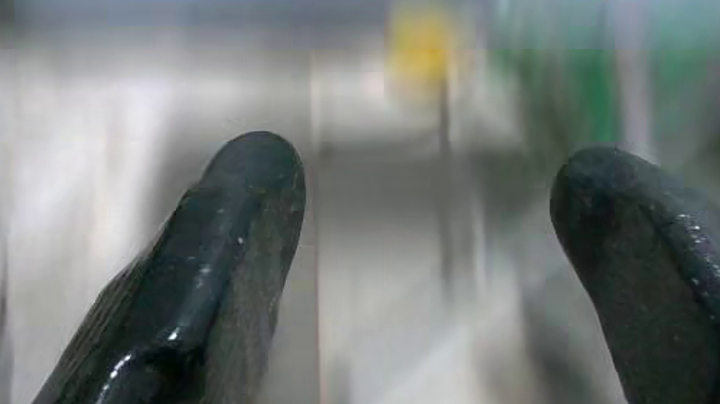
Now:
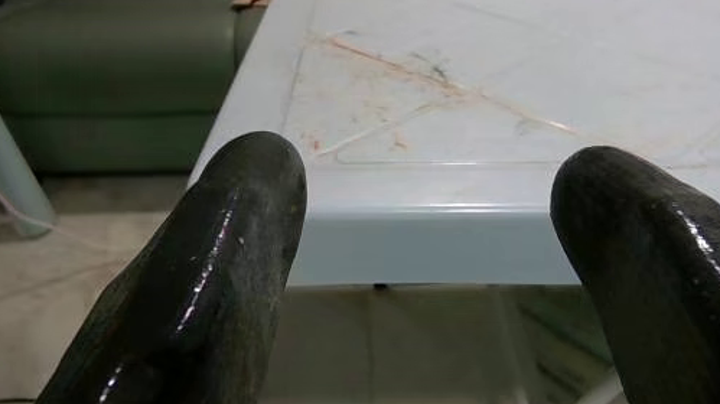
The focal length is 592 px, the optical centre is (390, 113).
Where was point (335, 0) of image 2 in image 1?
out of view
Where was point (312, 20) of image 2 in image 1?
out of view
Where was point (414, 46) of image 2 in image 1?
out of view
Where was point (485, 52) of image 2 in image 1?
out of view
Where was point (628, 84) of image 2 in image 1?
out of view
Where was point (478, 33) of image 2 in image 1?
out of view
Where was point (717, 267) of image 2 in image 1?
on the gripper
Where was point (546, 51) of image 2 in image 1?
out of view
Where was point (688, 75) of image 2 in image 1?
out of view
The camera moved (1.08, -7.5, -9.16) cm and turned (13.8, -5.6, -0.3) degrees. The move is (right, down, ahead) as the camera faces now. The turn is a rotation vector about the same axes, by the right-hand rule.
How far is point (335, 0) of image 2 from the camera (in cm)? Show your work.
Match in image 1: out of view, so can't triangulate
Depth by eye ≈ 45.7 cm
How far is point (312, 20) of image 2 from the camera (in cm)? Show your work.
Match in image 1: out of view, so can't triangulate
Depth by eye ≈ 41.7 cm
